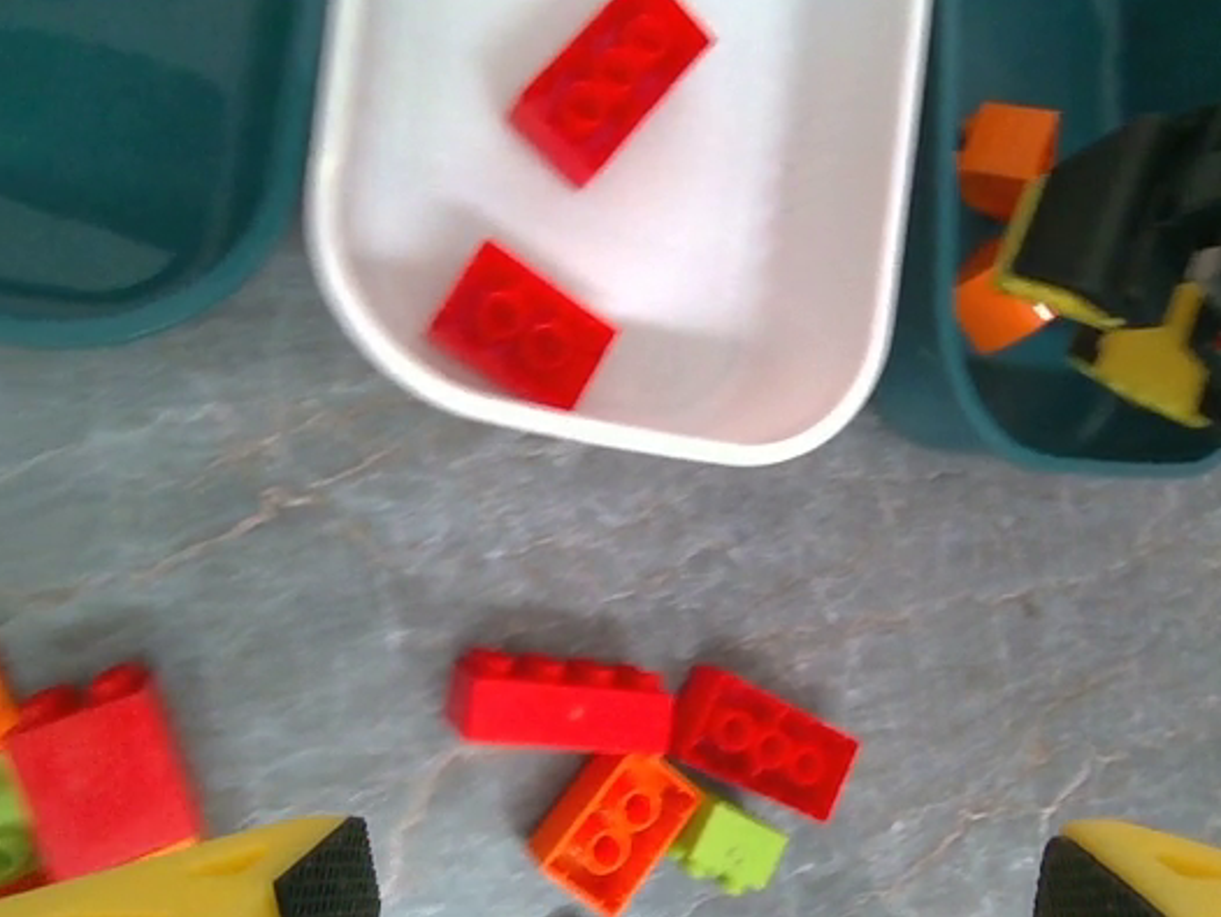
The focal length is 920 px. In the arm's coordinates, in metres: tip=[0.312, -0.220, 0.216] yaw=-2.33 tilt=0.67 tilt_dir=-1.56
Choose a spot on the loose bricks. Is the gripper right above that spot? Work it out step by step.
Loose bricks: pixel (562, 702)
Going straight down, the gripper lands at: (378, 640)
Error right in the picture ≈ 0.047 m
Error up in the picture ≈ -0.017 m
Picture right, in the arm's axes = (cos(yaw), sin(yaw)) = (cos(-2.33), sin(-2.33)) = (-0.688, -0.725)
Picture up, in the arm's axes = (-sin(yaw), cos(yaw)) = (0.725, -0.688)
Move = error right * picture right + error up * picture up = 0.047 * (-0.688, -0.725) + (-0.017) * (0.725, -0.688) = (-0.045, -0.022) m
Goal = tip + move = (0.312, -0.220) + (-0.045, -0.022) = (0.267, -0.242) m
Length of the move = sqrt((-0.045)^2 + (-0.022)^2) = 0.050 m
Lined up (within 0.02 m)? 0.050 >= 0.02, so no
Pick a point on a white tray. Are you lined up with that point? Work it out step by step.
White tray: pixel (776, 270)
Going straight down, the gripper lands at: (378, 640)
Error right in the picture ≈ 0.136 m
Error up in the picture ≈ 0.124 m
Picture right, in the arm's axes = (cos(yaw), sin(yaw)) = (cos(-2.33), sin(-2.33)) = (-0.688, -0.725)
Picture up, in the arm's axes = (-sin(yaw), cos(yaw)) = (0.725, -0.688)
Move = error right * picture right + error up * picture up = 0.136 * (-0.688, -0.725) + 0.124 * (0.725, -0.688) = (-0.004, -0.184) m
Goal = tip + move = (0.312, -0.220) + (-0.004, -0.184) = (0.308, -0.404) m
Length of the move = sqrt((-0.004)^2 + (-0.184)^2) = 0.184 m
Lined up (within 0.02 m)? 0.184 >= 0.02, so no
